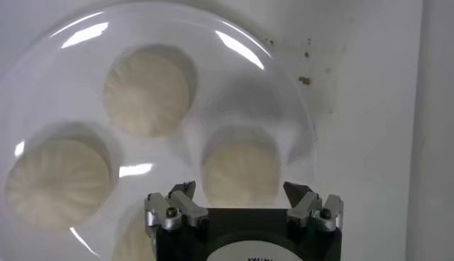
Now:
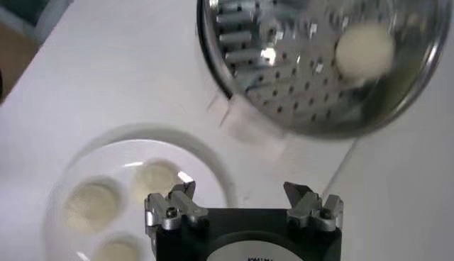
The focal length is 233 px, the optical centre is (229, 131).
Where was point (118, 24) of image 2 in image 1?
out of view
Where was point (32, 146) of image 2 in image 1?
out of view
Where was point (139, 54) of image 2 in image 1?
out of view
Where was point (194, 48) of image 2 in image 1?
out of view
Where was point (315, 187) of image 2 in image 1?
[397, 26]
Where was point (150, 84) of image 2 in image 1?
out of view
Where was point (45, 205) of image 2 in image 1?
out of view
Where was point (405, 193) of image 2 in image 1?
out of view
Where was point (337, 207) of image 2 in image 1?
on the gripper
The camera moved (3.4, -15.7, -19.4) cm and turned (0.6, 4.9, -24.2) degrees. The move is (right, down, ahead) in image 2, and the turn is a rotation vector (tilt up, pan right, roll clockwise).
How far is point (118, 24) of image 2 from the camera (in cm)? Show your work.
Same point in image 1: out of view, so can't triangulate
Depth by eye ~ 39.0 cm
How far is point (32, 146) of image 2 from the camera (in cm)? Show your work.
Same point in image 1: out of view, so can't triangulate
Depth by eye ~ 38.2 cm
